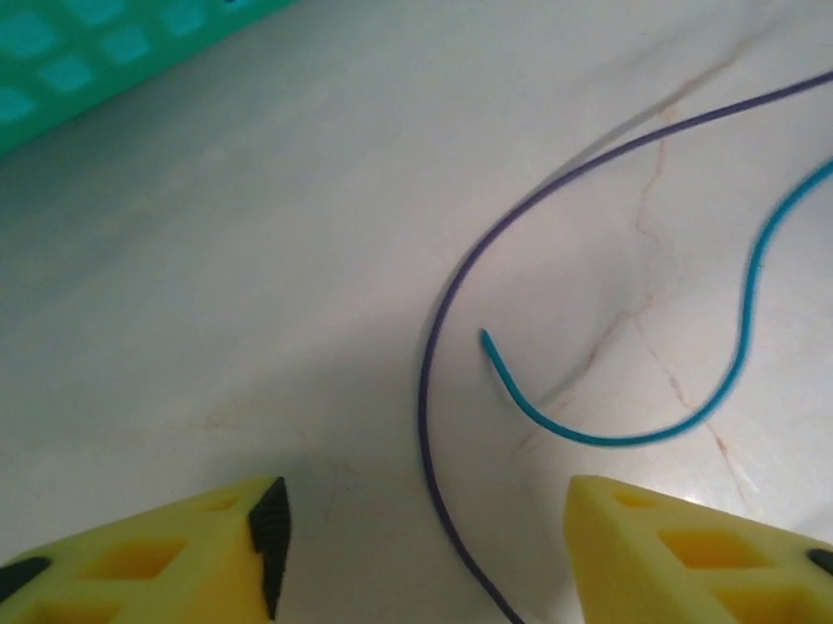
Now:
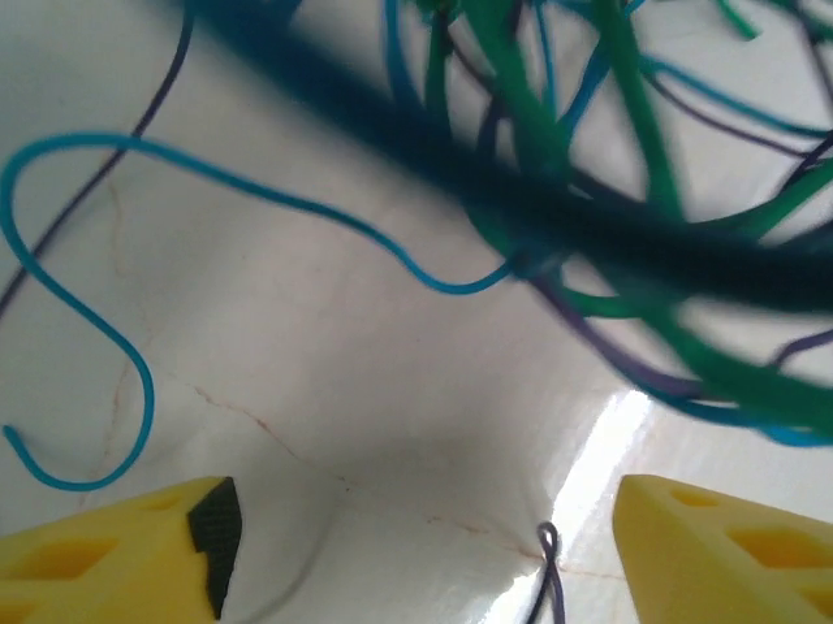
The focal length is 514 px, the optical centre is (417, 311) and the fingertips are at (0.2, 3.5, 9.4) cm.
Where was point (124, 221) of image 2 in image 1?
[662, 175]
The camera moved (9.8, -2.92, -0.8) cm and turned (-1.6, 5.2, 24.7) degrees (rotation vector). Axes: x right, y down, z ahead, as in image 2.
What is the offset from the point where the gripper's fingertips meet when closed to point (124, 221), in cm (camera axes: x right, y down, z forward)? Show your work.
In image 1: (662, 175)
Lens distortion: small
With the camera's turn undone = (662, 175) rotated by (1.6, -5.2, -24.7) degrees = (531, 86)
Shift in x = 531 - 124 = 407 px
Pixels from centre = 531 - 417 = 114 px
Depth = (focal length * move right - pixels from centre * move ahead) / shift = (514 * 9.8 - 114 * (-0.8)) / 407 = (5037.2 - (-91.2)) / 407 = 5128.4 / 407 = 12.6 cm
Right of the camera = (x - centre x) * depth / focal length = (124 - 417) * 12.6 / 514 = -7.2 cm
Down from the camera = (y - centre y) * depth / focal length = (221 - 311) * 12.6 / 514 = -2.2 cm
From the fingertips = (right, down, depth) - fingertips = (-7.2, -2.2, 12.6) - (0.2, 3.5, 9.4) = (-7.4, -5.7, 3.2) cm
Between the fingers? no
